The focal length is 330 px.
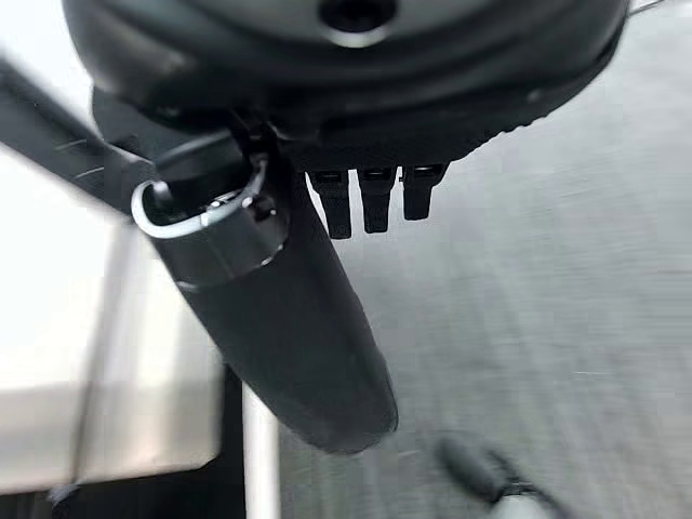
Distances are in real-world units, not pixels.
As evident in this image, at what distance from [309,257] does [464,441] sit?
524 mm

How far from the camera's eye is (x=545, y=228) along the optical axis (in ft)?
1.911

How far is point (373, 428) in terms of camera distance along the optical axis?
0.113 m

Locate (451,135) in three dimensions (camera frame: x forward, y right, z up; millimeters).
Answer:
(60, 20, 25)

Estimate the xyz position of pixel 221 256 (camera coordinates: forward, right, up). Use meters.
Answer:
(0.062, -0.023, 0.003)

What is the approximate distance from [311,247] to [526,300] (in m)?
0.563

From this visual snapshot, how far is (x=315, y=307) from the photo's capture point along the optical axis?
0.079 meters

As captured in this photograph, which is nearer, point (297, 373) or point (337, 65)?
point (337, 65)

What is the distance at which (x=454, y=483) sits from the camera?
472 millimetres

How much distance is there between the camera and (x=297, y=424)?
9.6 cm

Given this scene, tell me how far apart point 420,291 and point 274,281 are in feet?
1.906

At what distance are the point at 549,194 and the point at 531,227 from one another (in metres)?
0.078

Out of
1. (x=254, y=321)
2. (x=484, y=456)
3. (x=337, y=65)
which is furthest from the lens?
(x=484, y=456)

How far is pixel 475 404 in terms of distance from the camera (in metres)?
0.505

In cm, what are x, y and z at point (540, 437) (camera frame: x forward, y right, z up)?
(45.7, 27.3, -23.4)

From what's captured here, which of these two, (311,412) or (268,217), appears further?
(311,412)

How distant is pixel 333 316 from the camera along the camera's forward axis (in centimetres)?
8.4

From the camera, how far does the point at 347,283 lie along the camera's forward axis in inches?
3.58

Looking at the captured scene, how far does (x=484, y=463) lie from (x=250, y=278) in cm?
53.3

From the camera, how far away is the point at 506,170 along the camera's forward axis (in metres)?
0.669

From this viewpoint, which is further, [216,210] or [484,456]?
[484,456]

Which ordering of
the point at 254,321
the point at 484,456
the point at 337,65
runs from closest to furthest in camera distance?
the point at 337,65
the point at 254,321
the point at 484,456
